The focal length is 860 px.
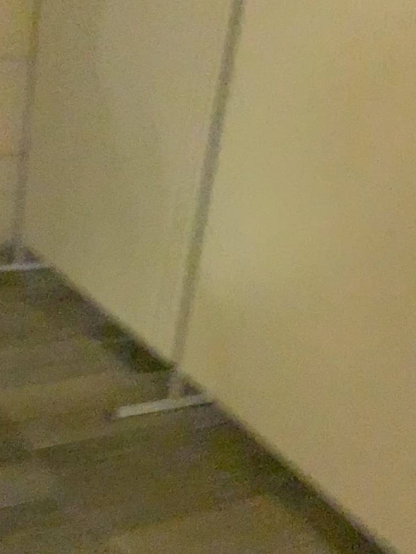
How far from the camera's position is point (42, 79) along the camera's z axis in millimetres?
3307

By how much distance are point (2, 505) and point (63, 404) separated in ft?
1.82

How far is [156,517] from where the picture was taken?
2.13m

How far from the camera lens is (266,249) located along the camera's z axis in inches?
89.1

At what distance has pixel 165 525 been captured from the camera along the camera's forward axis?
2103 mm

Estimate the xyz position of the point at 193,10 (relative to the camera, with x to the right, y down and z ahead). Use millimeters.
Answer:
(-42, -764, 2467)

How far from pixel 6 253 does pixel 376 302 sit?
7.07 ft

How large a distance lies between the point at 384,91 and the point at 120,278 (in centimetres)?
129

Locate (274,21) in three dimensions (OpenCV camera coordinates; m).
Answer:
(0.17, -0.64, 2.18)

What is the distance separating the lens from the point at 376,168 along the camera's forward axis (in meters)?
1.93

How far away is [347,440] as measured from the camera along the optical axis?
204 cm

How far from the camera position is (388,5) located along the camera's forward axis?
1865 millimetres

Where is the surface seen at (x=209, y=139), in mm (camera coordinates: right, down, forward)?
(4, -388, 2444)

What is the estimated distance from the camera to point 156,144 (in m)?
2.66

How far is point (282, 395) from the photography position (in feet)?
7.34
